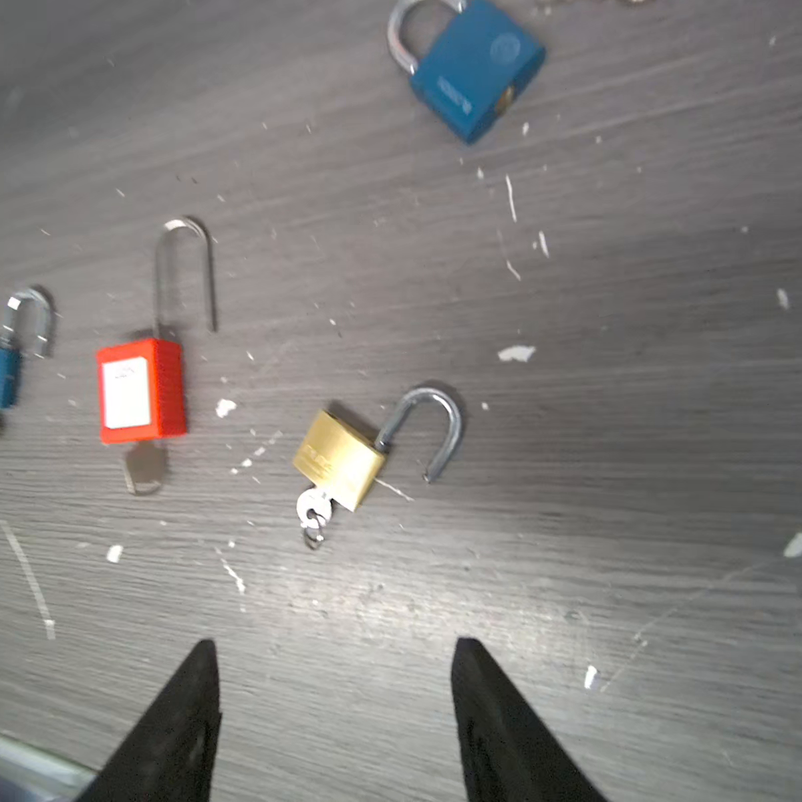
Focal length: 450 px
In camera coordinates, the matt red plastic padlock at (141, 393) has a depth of 22cm.
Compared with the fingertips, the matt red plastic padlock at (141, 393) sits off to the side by 9cm to the left.
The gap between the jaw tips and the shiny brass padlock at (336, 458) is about 10cm.
